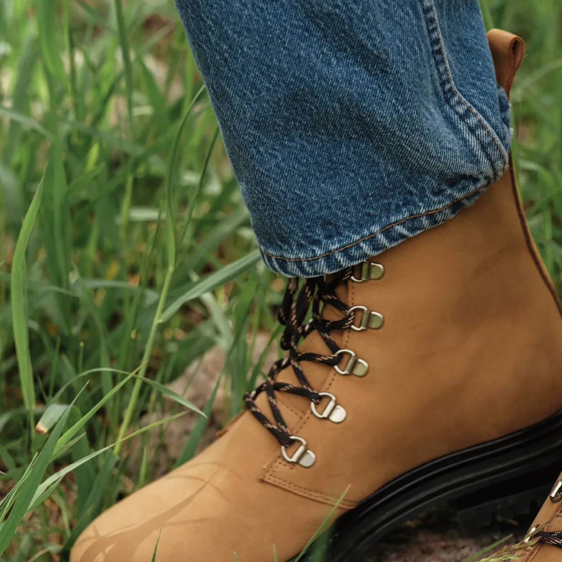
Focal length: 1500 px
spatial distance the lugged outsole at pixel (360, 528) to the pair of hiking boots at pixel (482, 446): 7.3 centimeters
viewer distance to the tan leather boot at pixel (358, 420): 70.0 centimeters
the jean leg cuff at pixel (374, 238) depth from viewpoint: 66.4 centimeters
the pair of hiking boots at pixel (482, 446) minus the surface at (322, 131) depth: 10.5 centimeters
